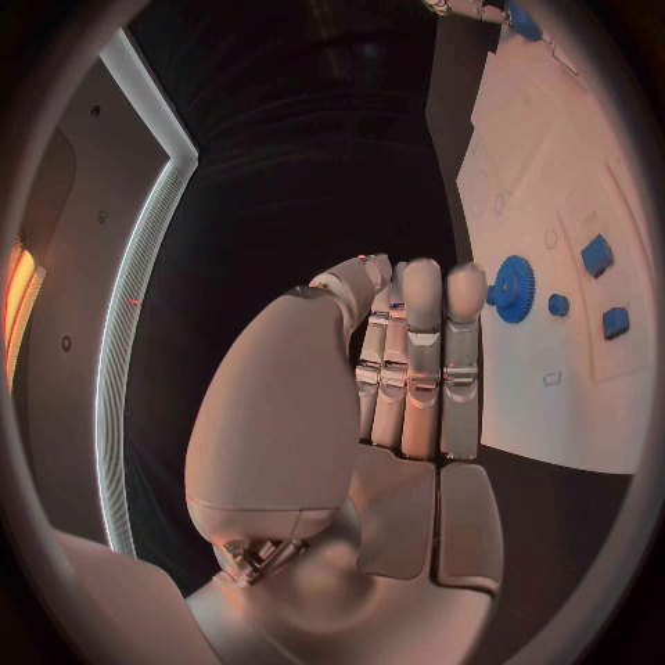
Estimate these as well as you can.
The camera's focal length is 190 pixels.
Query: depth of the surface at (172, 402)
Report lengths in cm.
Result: The surface at (172, 402) sits 74.0 cm from the camera.
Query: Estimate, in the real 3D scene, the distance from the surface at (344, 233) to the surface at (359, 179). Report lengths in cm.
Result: The vector from the surface at (344, 233) to the surface at (359, 179) has a length of 24.4 cm.
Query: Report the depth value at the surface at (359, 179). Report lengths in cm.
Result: The distance between the lens and the surface at (359, 179) is 71.8 cm.
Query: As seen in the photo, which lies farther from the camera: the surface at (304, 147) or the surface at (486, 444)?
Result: Between the surface at (304, 147) and the surface at (486, 444), the more distant from the lens is the surface at (304, 147).
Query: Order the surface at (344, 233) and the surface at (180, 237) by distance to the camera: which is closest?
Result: Of the two, the surface at (344, 233) and the surface at (180, 237), the one nearest the camera is the surface at (344, 233).
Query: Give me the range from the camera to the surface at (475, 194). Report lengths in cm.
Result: From the look of it, the surface at (475, 194) is 22.0 cm from the camera.
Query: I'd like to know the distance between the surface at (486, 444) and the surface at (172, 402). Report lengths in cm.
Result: The estimated distance from the surface at (172, 402) to the surface at (486, 444) is 120.3 cm.
